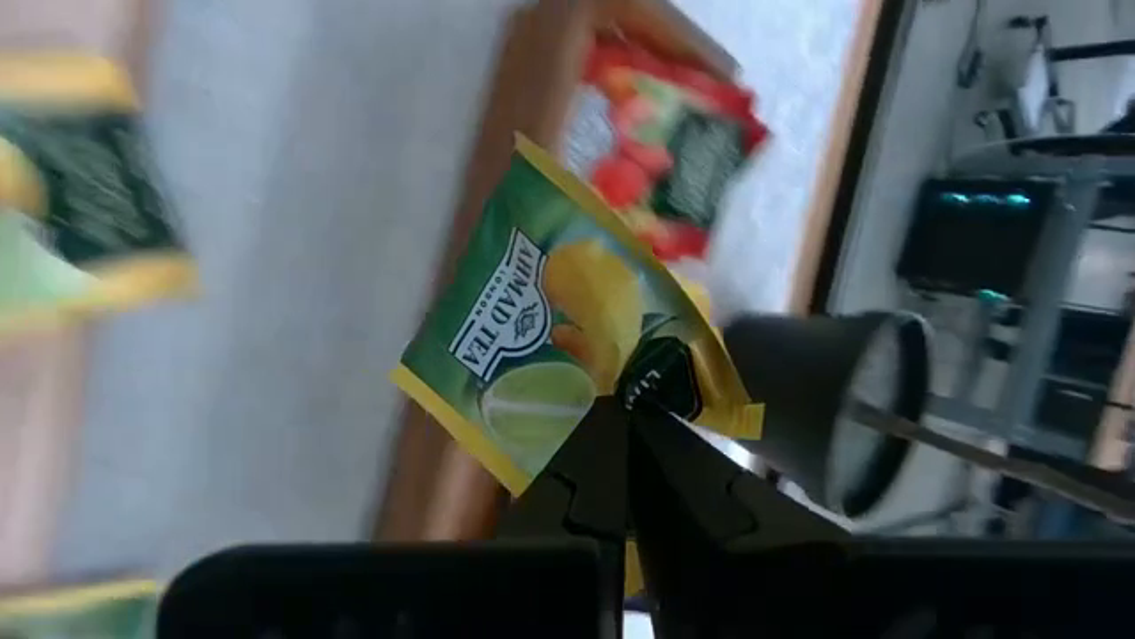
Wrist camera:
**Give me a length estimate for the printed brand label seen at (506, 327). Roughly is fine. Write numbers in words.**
three centimetres

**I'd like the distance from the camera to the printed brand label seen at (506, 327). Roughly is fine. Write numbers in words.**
eleven centimetres

